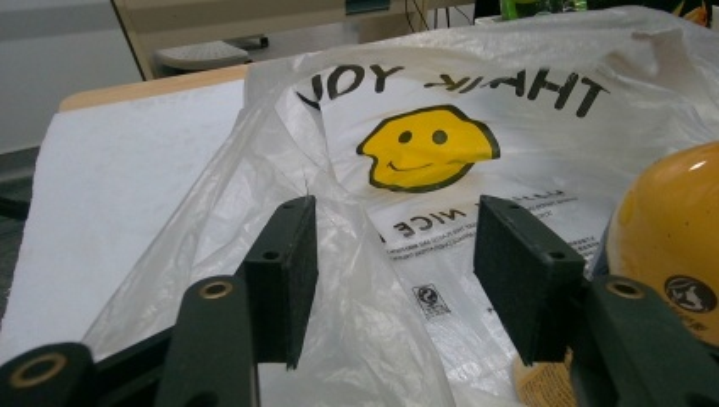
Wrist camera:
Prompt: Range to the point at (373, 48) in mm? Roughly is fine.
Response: Approximately 221 millimeters

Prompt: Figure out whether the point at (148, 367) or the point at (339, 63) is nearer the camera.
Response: The point at (148, 367)

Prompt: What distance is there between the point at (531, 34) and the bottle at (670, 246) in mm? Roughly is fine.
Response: Approximately 165 millimeters

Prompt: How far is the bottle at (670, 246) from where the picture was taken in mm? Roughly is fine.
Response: Approximately 101 millimeters

